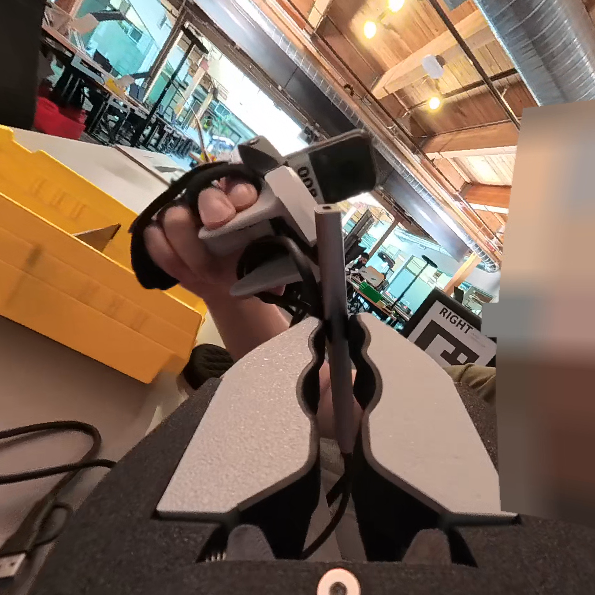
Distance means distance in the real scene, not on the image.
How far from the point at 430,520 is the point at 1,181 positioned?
1.949ft

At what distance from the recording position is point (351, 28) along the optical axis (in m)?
5.370

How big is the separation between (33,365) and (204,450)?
1.038 feet

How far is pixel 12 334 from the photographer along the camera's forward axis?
13.44 inches

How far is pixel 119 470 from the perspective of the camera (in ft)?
0.233

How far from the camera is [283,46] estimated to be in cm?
547.8

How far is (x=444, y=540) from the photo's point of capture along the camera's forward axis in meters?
0.051

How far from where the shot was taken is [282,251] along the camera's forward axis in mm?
216

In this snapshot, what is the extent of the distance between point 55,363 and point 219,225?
0.808 ft

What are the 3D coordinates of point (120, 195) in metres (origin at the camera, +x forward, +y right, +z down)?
(1.125, -0.479, -0.269)

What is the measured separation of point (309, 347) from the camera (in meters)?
0.107

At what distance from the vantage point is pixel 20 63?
1.384 metres

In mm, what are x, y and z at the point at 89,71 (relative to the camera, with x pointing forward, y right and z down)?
(4092, -1933, -2123)

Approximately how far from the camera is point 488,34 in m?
3.055

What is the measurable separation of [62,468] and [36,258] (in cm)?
18.0

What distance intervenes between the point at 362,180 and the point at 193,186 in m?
0.138

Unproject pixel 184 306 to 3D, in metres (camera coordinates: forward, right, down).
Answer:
(0.352, -0.101, 0.013)
